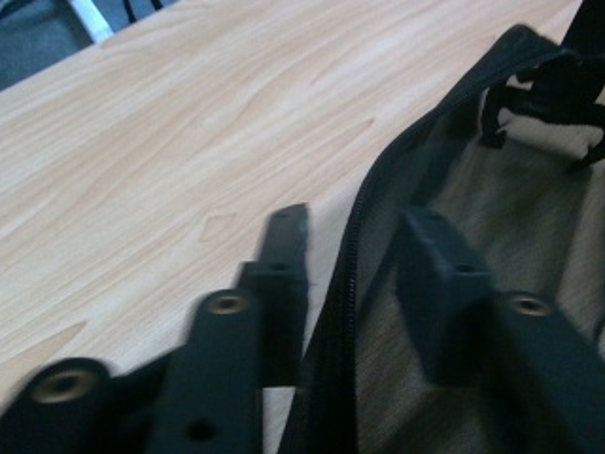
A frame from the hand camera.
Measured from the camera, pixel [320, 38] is 27 cm away.
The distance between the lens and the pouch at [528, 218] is 18 cm.
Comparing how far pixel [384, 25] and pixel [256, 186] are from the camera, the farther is pixel [384, 25].
